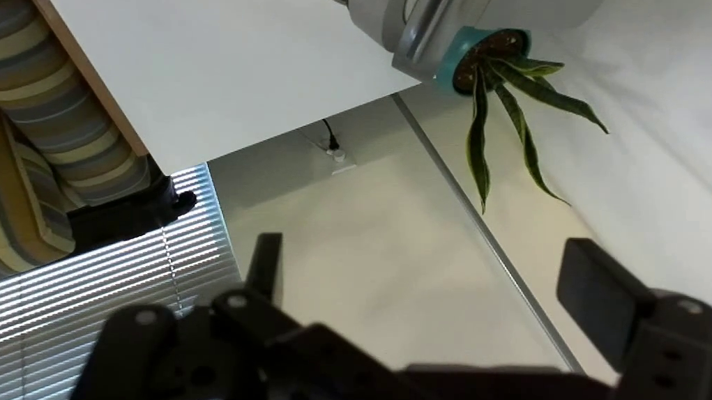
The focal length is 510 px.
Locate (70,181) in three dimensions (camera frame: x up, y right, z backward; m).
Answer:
(0.032, -0.501, -0.873)

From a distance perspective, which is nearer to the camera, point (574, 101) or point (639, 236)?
point (574, 101)

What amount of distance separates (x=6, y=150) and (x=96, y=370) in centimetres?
82.6

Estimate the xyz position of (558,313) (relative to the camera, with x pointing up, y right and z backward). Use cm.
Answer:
(-25.5, 45.5, -117.9)

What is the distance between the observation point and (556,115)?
1.188 m

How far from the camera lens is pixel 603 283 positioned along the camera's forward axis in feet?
0.460

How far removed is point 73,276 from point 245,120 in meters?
0.777

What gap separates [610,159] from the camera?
108.6cm

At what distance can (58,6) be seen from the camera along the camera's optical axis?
0.567 m

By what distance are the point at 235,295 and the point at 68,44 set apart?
25.89 inches

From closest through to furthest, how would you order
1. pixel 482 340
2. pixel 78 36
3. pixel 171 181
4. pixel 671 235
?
pixel 78 36 < pixel 671 235 < pixel 482 340 < pixel 171 181

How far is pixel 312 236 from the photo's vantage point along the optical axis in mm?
1277

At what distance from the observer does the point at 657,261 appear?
1.081 metres

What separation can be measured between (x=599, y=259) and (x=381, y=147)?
1.238 m

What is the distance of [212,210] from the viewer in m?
1.375

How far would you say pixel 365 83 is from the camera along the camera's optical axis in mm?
873

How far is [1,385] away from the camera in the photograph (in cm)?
114.7

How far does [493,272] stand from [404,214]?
250 mm

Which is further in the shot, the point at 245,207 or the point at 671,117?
the point at 245,207

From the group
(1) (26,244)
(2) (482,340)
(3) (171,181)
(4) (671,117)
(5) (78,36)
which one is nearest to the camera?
(5) (78,36)

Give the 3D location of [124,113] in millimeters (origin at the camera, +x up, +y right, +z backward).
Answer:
(127, -342, -740)

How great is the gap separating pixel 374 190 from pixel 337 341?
1226 millimetres

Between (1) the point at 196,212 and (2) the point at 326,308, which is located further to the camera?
(1) the point at 196,212
